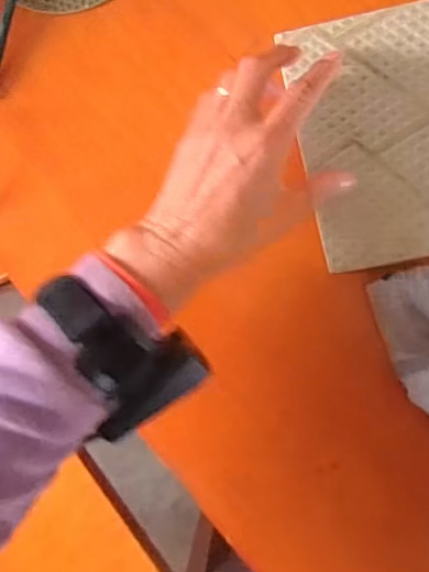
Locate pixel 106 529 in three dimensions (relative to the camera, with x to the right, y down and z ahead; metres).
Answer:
(-0.148, 0.314, 0.974)

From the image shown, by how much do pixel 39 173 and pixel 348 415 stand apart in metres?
0.278

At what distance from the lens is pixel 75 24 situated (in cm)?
44.5

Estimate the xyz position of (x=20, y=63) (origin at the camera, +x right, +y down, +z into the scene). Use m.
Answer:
(-0.146, -0.166, 0.454)

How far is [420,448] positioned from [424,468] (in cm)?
1.3

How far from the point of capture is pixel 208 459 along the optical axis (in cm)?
49.2

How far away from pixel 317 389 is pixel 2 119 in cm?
30.0

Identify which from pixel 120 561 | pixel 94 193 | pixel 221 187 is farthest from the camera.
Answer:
pixel 120 561

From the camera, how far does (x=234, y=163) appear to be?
36.1 centimetres

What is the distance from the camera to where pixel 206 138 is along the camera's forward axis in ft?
1.224

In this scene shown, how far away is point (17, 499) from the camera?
342mm

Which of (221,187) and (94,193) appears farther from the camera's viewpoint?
(94,193)

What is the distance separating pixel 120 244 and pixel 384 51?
0.226 m

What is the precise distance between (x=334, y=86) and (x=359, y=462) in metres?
0.259

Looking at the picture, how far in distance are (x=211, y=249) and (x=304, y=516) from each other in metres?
0.224

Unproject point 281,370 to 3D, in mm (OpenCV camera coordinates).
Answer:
(46, 54, 486)

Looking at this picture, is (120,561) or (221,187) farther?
(120,561)

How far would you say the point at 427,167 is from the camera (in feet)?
1.431

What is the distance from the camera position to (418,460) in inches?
19.28

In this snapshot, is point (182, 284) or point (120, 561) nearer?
point (182, 284)

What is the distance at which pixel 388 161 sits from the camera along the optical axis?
17.21 inches

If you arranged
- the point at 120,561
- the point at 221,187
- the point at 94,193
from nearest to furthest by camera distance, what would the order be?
the point at 221,187 < the point at 94,193 < the point at 120,561

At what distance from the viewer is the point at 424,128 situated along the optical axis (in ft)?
1.414
